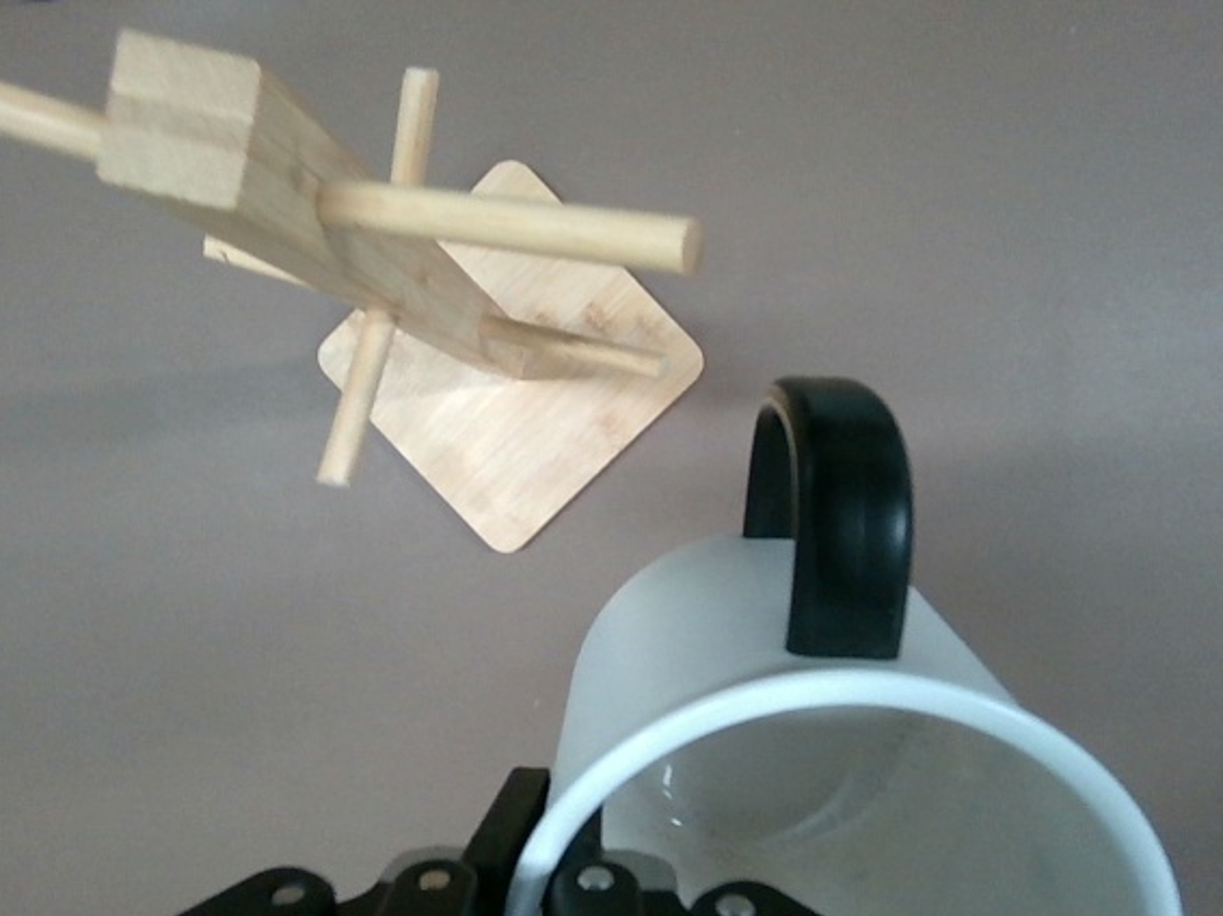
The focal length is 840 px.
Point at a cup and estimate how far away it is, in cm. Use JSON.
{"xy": [709, 761], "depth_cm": 19.8}
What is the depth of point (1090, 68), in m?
0.447
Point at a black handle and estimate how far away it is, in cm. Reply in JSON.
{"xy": [830, 463], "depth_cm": 11.2}
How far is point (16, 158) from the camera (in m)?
0.485
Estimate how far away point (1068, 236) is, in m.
0.454
